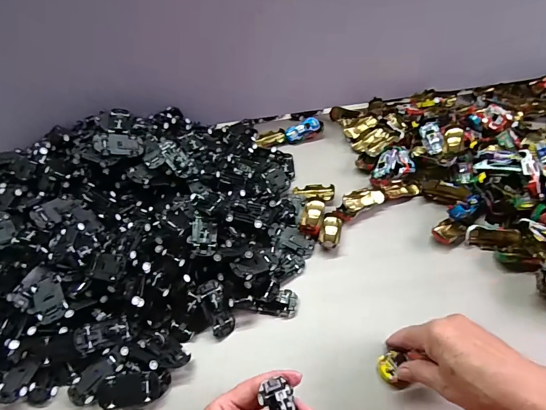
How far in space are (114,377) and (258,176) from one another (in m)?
0.324

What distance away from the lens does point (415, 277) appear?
1.422 feet

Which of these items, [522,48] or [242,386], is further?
[522,48]

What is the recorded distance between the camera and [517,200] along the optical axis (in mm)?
453

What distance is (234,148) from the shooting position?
1.995 feet

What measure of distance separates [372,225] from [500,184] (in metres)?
0.171

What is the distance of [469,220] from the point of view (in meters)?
0.473

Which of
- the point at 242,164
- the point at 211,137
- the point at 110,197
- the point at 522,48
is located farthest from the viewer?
the point at 522,48

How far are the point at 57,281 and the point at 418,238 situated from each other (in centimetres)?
45.9

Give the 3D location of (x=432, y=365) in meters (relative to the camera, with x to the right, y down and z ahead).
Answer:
(0.145, 0.145, 0.317)

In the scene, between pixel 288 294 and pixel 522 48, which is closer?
pixel 288 294

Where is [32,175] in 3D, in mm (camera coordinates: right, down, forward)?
(-335, -41, 491)

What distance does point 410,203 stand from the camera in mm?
521

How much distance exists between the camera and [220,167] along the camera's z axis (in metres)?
0.541

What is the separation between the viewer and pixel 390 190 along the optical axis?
1.698 ft

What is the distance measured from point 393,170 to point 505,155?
0.142 meters

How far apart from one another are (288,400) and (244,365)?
11.6cm

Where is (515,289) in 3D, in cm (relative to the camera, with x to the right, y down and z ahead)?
(28.6, 9.9, 41.3)

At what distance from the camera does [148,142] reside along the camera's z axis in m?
0.523

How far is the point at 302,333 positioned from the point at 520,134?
1.361 ft

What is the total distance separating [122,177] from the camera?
1.686 feet

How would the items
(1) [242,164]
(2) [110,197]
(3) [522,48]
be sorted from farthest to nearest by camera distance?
(3) [522,48]
(1) [242,164]
(2) [110,197]
